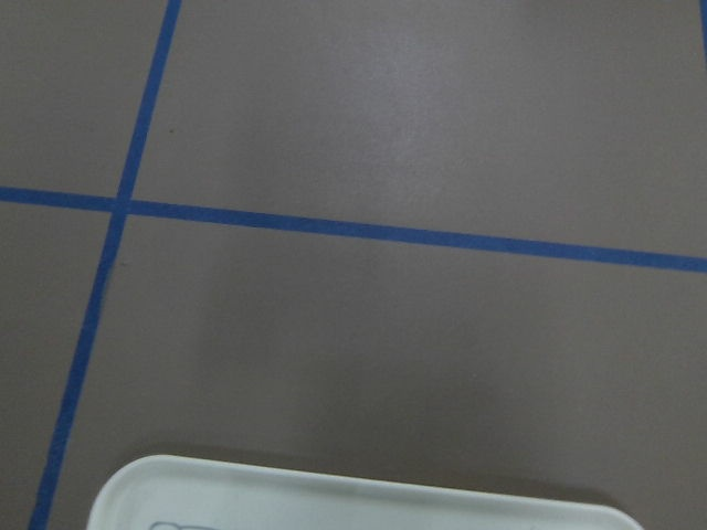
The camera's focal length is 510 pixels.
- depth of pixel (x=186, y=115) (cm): 35.4
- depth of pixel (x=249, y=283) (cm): 32.5
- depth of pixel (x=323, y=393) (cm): 30.8
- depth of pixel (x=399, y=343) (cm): 31.8
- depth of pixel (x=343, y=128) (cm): 35.5
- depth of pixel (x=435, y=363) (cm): 31.5
